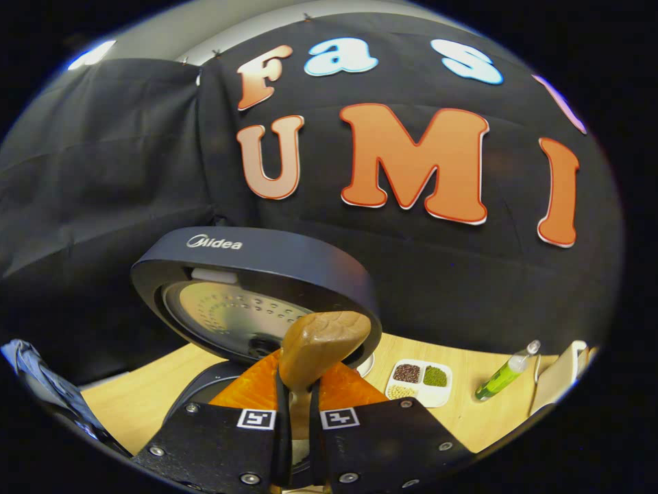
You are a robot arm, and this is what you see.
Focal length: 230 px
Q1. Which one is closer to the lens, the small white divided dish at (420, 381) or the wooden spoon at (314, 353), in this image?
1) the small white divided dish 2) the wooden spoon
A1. 2

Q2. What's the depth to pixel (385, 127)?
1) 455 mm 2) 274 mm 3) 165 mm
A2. 1

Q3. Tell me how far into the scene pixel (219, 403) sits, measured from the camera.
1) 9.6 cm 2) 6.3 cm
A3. 2

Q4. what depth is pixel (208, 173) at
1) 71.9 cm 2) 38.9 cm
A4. 1

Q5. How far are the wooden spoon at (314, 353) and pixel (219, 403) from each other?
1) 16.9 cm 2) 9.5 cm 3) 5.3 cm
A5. 3

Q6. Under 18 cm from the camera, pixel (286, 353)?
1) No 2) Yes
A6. 2

